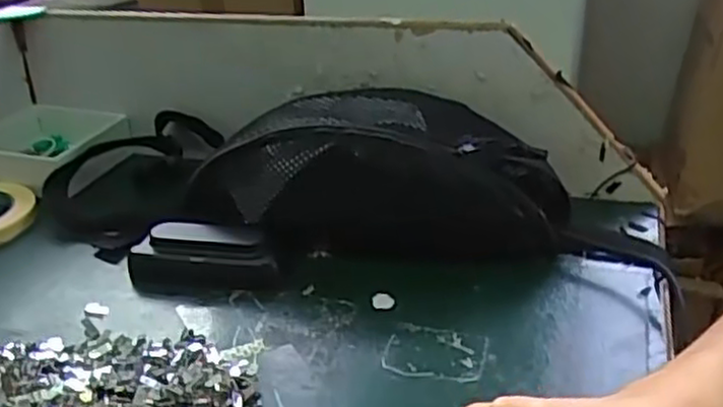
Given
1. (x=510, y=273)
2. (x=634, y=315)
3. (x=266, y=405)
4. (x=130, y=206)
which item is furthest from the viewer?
(x=130, y=206)

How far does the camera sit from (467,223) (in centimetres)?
51.1

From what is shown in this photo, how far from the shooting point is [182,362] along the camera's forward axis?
1.335 feet

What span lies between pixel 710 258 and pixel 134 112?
117.0cm

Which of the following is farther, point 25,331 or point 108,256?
point 108,256

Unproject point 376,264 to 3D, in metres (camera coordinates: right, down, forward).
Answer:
(0.010, 0.043, 0.522)

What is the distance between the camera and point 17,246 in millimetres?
564

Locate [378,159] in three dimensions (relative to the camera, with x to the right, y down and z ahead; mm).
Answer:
(11, -29, 495)

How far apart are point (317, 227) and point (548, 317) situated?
0.548 ft

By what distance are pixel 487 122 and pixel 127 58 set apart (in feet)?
1.119

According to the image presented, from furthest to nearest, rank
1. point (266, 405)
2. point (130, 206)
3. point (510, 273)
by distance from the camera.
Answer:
point (130, 206) > point (510, 273) > point (266, 405)

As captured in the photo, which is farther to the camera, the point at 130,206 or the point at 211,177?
the point at 130,206

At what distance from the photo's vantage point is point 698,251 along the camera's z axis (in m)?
1.448

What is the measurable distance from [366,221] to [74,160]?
11.06 inches

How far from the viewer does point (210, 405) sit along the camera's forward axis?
0.380 meters

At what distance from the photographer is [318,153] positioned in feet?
1.645

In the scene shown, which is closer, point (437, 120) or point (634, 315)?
point (634, 315)

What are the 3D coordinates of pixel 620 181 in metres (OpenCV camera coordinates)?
(0.201, -0.017, 0.576)

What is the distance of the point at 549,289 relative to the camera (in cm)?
48.0

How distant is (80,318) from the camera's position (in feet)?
1.523

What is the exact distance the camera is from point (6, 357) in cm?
41.2

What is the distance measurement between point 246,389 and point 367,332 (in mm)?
84

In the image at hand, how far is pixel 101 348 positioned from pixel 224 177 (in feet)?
0.507
